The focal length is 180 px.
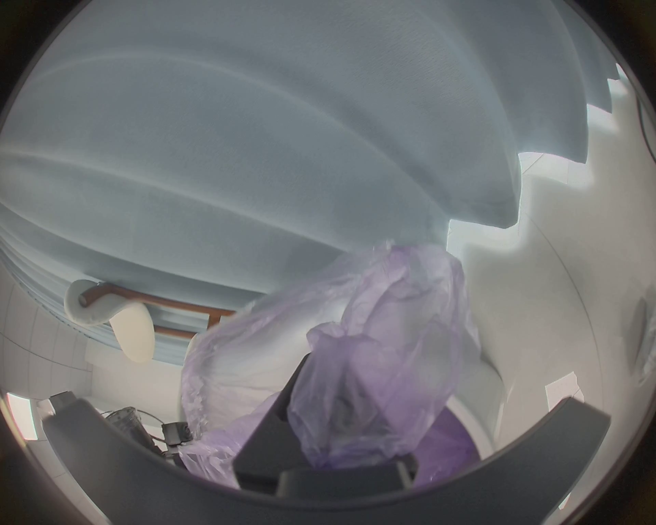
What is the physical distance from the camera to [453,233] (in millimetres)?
320

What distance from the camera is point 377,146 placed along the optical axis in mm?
178

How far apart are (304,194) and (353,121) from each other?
0.330 feet

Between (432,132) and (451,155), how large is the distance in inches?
1.50

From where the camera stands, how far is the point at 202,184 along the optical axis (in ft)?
0.362

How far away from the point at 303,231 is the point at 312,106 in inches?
5.03

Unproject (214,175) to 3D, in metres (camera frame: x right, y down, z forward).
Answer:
(-0.088, -0.067, 0.114)

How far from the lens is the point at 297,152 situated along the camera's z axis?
0.143 meters

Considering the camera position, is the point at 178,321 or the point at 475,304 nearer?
the point at 475,304

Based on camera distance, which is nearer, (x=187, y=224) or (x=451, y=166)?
(x=451, y=166)

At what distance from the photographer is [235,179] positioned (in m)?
0.122

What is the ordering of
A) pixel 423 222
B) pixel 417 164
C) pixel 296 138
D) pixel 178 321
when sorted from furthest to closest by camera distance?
pixel 178 321, pixel 423 222, pixel 417 164, pixel 296 138

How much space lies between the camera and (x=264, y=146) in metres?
0.129

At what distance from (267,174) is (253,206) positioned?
3.0cm

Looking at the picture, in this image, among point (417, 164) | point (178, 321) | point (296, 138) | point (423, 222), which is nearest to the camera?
point (296, 138)

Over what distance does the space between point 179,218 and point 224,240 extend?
8.0cm

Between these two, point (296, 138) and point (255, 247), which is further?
point (255, 247)

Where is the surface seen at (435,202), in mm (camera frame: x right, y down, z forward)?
(176, -100, 253)

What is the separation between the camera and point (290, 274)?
34.2cm

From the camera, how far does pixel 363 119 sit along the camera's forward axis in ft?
0.491

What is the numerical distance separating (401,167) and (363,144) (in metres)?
0.065

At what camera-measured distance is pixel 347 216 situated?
17.6 centimetres

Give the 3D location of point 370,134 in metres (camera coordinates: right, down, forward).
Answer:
(0.048, -0.143, 0.167)
